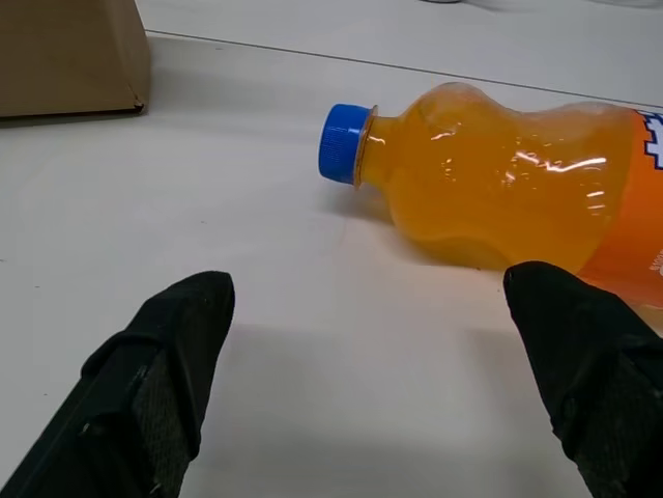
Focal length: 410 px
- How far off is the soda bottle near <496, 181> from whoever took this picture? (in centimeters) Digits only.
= 12.8
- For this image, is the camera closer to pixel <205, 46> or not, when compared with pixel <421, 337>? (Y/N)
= N
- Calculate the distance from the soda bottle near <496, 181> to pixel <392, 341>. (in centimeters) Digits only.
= 6.1
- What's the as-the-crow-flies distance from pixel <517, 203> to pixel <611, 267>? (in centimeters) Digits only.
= 3.4
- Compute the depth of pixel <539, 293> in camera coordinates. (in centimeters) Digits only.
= 8.7
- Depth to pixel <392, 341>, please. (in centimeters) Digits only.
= 13.5
